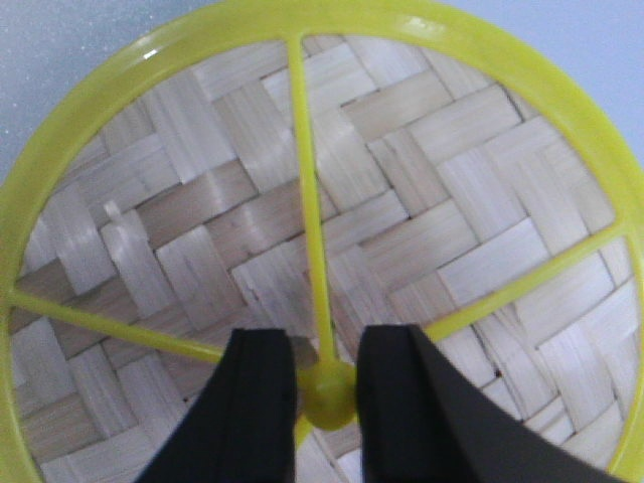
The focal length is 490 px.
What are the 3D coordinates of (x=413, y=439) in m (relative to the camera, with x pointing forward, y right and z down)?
(0.079, 0.015, 0.033)

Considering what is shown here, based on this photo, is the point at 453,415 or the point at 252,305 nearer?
the point at 453,415

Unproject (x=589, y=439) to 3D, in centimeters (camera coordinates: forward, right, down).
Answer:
(15.3, 8.3, 6.4)

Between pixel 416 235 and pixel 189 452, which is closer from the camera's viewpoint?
pixel 189 452

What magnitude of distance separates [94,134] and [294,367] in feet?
0.305

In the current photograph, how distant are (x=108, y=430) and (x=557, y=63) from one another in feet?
0.603

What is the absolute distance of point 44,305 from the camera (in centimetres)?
14.6

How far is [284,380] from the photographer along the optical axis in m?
0.090

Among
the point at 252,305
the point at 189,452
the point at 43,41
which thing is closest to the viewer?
the point at 189,452

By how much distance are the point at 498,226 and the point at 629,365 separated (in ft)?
0.207

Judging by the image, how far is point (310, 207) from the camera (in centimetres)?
13.5

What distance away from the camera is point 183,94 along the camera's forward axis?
0.143m

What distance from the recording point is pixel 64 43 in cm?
16.4

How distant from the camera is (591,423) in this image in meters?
0.152

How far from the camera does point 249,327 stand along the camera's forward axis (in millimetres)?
134

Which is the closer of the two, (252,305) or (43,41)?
(252,305)

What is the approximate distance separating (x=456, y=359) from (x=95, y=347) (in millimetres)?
102

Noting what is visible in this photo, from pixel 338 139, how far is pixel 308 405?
0.071 metres

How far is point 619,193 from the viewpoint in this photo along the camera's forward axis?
15.0 cm

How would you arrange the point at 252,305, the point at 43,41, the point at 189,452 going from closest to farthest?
the point at 189,452
the point at 252,305
the point at 43,41

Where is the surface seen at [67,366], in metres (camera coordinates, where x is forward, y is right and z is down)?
(0.145, -0.073, 0.040)

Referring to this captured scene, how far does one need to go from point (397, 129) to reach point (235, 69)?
0.162 feet

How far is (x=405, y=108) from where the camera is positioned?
0.466ft
